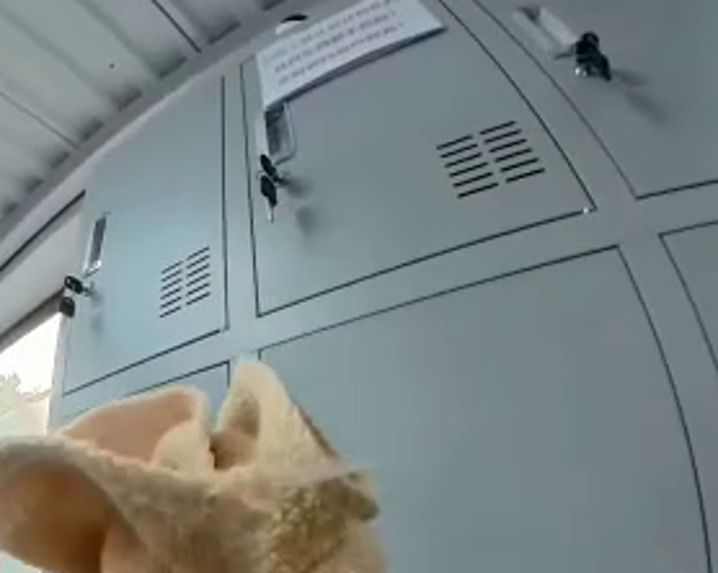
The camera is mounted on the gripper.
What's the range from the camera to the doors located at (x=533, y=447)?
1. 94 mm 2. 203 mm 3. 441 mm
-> 2
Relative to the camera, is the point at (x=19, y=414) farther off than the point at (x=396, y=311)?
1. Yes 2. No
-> 1
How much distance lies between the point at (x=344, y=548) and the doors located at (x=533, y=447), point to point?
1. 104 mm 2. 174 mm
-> 2
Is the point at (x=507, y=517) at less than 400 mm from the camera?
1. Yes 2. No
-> 1
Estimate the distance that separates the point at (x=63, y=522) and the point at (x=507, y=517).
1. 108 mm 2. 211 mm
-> 2
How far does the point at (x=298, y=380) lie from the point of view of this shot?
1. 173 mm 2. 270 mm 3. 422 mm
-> 2
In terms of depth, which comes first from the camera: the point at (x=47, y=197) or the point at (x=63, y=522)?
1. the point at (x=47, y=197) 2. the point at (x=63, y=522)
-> 2
